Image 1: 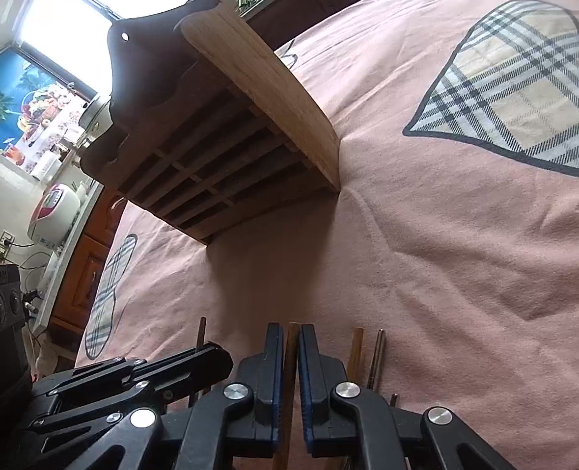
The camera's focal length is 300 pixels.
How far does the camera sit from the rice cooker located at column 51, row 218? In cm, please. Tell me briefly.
Looks like 102.6 centimeters.
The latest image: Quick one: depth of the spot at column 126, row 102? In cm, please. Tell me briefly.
Around 15.3 centimeters.
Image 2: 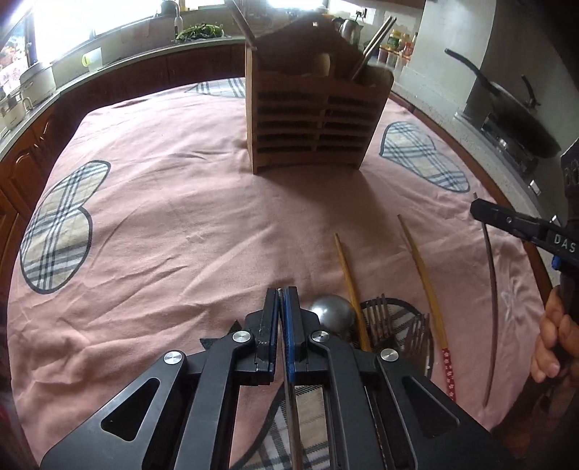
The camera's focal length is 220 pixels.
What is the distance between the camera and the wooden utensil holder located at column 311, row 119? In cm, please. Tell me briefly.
About 20.0 centimeters.
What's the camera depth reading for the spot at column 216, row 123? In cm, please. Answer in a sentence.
It's roughly 29.8 centimeters from the lens.
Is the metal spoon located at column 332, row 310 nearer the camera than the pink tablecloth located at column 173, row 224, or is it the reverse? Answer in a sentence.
I'd say the metal spoon.
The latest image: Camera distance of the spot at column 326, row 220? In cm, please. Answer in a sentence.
I'd estimate 21.0 centimeters.
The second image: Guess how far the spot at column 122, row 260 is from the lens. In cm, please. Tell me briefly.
Close to 16.3 centimeters.
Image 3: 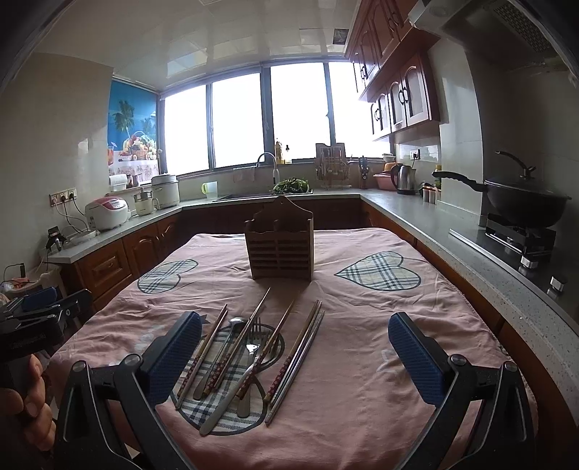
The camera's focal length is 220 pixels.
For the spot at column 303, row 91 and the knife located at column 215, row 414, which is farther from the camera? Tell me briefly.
Looks like the spot at column 303, row 91.
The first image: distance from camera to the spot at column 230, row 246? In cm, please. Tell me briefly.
About 23.4 centimeters.
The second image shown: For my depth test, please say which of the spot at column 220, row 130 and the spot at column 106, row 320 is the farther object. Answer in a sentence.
The spot at column 220, row 130 is further away.
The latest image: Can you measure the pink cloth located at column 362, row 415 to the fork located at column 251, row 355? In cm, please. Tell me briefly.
Best guess: 17.3 centimeters.
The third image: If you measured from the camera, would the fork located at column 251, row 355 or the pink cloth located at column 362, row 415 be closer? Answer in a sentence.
It's the pink cloth.
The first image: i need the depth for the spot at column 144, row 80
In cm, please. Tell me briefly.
18.2 centimeters from the camera.
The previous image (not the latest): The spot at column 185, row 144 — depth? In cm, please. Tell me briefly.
26.2 centimeters from the camera.
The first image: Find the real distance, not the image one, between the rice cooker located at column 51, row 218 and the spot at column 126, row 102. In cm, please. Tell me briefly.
approx 128.1 centimeters
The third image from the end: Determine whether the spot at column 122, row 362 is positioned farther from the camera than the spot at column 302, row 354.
yes
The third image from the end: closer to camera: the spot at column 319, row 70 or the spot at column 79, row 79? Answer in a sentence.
I'd say the spot at column 319, row 70.
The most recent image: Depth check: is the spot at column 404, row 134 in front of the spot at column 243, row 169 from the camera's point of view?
yes
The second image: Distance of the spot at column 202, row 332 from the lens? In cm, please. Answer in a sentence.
Its depth is about 14.0 centimeters.
